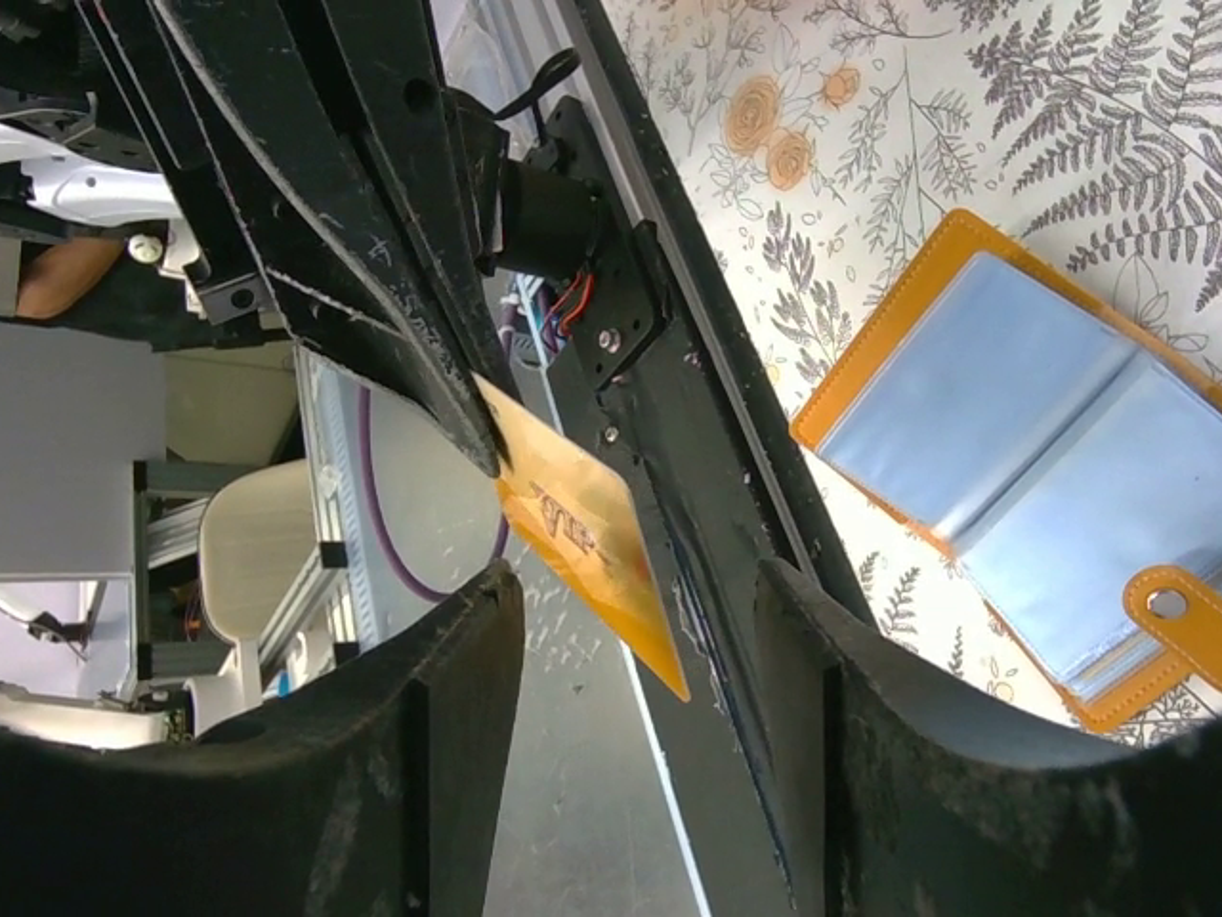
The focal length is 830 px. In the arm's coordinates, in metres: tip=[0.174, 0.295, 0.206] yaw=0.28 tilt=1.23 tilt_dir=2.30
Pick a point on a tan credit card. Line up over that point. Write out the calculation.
Tan credit card: at (566, 495)
Going straight down, the gripper lands at: (1094, 570)
Offset right in the picture ≈ -0.021 m
Offset up in the picture ≈ 0.015 m
Picture right, in the arm's axes = (cos(yaw), sin(yaw)) = (cos(0.28), sin(0.28)) = (0.961, 0.276)
Picture up, in the arm's axes = (-sin(yaw), cos(yaw)) = (-0.276, 0.961)
Move = offset right × picture right + offset up × picture up = -0.021 × (0.961, 0.276) + 0.015 × (-0.276, 0.961) = (-0.024, 0.009) m
New position = tip + move = (0.174, 0.295) + (-0.024, 0.009) = (0.150, 0.304) m
Length of the move = √((-0.024)² + 0.009²) = 0.026 m
Already lined up (within 0.02 m)? 0.026 ≥ 0.02, so no
